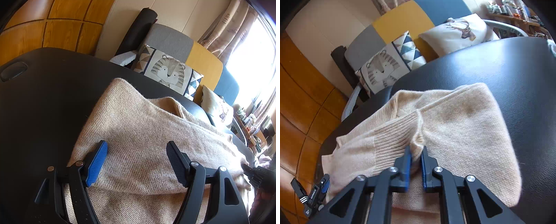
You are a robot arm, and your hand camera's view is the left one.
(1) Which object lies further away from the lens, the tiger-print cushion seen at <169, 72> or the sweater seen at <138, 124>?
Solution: The tiger-print cushion is deeper.
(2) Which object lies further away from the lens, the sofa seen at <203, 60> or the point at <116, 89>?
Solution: The sofa seen at <203, 60> is deeper.
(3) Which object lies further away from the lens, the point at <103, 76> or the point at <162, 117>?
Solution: The point at <103, 76> is deeper.
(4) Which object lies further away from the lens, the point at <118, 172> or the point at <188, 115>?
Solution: The point at <188, 115> is deeper.
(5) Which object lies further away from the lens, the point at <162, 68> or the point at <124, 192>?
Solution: The point at <162, 68> is deeper.
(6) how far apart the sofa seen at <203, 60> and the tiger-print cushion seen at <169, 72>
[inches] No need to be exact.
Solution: Somewhere around 15 inches.
